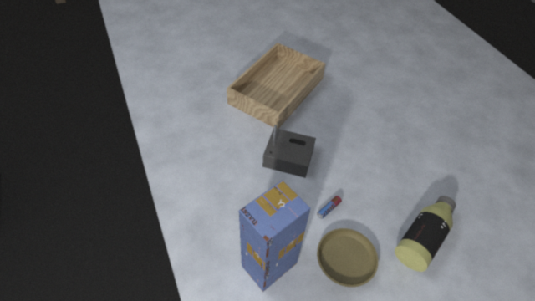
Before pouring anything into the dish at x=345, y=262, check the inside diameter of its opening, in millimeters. 89
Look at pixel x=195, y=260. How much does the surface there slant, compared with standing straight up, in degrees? 90
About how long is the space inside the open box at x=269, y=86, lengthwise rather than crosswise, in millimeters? 182
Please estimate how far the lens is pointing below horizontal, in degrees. 51
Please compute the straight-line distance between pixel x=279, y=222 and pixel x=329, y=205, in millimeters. 222
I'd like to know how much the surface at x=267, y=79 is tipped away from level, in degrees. 0
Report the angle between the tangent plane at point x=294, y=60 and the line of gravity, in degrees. 1
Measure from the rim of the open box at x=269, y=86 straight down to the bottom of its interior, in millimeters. 39
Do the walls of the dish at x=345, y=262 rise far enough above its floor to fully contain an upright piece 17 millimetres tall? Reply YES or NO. NO
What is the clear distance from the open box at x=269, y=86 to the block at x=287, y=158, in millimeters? 28
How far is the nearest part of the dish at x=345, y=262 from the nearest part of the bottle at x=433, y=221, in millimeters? 27
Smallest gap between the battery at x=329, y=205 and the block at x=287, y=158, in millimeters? 64
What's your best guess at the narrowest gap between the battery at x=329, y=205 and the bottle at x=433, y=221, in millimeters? 114
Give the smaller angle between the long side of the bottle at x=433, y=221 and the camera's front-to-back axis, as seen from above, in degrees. 38
